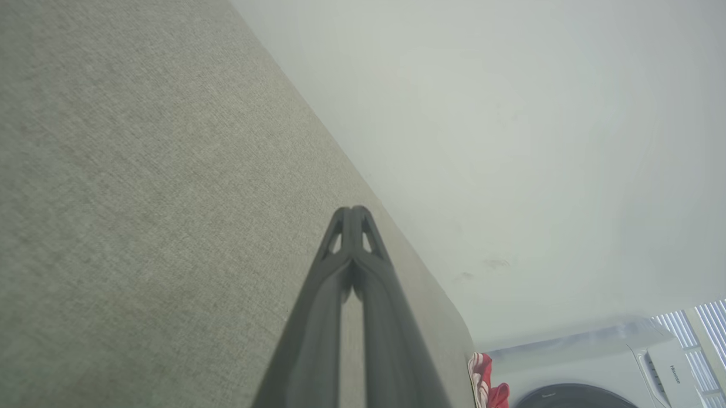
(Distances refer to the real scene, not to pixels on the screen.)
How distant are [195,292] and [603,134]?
0.792 meters

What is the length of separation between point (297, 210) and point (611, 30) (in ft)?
2.118

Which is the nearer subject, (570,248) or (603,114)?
(603,114)

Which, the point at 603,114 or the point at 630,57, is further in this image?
the point at 603,114

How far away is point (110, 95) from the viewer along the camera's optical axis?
164 mm

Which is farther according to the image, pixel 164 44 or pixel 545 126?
pixel 545 126

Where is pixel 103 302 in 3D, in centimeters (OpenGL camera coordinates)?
(-12.2, -4.6, -13.1)

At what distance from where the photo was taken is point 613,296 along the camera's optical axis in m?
0.924

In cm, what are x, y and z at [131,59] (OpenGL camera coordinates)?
(-15.7, 9.8, -18.4)

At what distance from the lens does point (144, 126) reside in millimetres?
176

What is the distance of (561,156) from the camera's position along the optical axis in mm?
648

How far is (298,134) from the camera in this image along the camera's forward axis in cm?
33.4

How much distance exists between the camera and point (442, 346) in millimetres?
453

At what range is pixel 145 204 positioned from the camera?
6.35 inches

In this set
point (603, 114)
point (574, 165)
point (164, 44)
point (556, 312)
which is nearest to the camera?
point (164, 44)

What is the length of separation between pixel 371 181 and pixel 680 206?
790mm

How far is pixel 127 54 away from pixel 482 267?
0.927m

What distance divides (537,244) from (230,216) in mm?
854

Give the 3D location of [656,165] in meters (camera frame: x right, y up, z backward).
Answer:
(0.687, 0.089, -0.637)

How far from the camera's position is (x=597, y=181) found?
0.678 meters

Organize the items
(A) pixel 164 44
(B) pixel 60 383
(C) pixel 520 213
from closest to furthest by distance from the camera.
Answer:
(B) pixel 60 383 → (A) pixel 164 44 → (C) pixel 520 213

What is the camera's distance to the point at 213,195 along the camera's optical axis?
0.658 feet

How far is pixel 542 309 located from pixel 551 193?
503 millimetres
